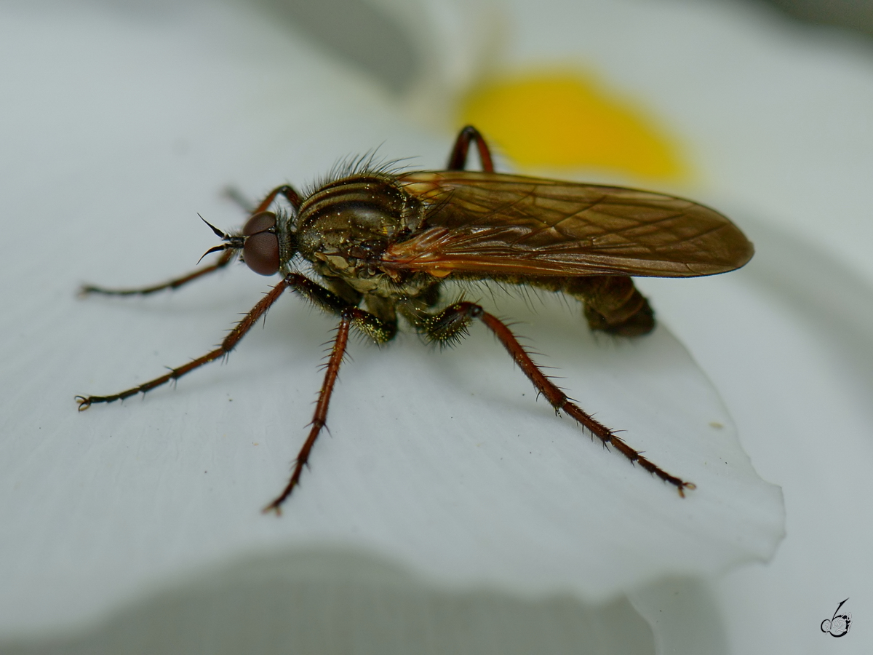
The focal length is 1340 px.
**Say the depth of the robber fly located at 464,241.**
3.8 centimetres.

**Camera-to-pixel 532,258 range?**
3.7 centimetres.

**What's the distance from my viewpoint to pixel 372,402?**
3.5 centimetres.

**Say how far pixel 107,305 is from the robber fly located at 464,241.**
1.0 centimetres.

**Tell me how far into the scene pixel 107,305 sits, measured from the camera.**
3.7 centimetres.

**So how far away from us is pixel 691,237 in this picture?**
3.7 centimetres.

